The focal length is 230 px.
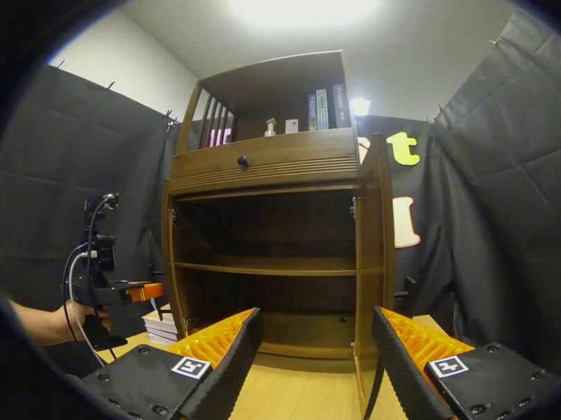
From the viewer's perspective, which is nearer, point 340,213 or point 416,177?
point 340,213

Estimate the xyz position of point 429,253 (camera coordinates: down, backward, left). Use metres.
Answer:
(0.276, -1.005, -0.817)

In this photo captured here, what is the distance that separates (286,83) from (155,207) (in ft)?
3.374

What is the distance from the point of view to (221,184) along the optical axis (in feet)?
1.907

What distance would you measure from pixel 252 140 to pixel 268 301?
0.732 metres

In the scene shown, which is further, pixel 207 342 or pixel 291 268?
pixel 291 268

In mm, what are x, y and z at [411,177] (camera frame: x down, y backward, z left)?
(-228, -1125, -759)

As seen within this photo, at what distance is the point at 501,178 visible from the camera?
51.9 centimetres

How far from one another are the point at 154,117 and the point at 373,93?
205.4 centimetres

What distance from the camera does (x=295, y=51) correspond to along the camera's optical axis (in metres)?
1.561

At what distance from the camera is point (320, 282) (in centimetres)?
84.1

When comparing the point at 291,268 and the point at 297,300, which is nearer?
the point at 291,268

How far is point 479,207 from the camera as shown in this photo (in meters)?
0.690

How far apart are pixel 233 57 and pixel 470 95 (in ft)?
6.644

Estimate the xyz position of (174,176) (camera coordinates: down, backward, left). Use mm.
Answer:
(-119, -637, 335)

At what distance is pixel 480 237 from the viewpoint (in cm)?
68.4

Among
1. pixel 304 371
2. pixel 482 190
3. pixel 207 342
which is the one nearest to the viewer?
pixel 207 342

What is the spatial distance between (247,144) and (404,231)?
3.162 ft

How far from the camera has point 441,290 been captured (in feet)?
2.996

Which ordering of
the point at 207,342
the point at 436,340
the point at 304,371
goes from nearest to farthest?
1. the point at 436,340
2. the point at 207,342
3. the point at 304,371

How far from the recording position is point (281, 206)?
93.3 centimetres

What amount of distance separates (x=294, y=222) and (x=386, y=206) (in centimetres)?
71.5

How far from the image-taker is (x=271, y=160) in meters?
0.549
